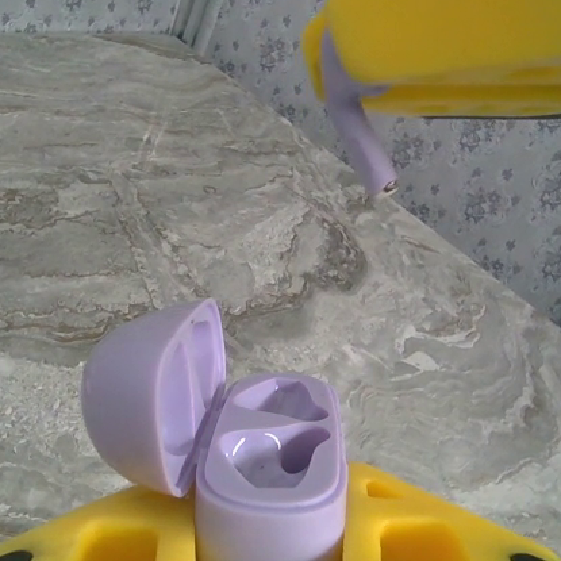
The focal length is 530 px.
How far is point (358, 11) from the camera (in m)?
0.072
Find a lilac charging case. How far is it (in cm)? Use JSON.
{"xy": [258, 444], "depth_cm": 7.1}
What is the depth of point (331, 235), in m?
0.506
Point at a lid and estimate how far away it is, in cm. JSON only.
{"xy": [156, 372], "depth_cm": 6.4}
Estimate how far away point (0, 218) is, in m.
0.345
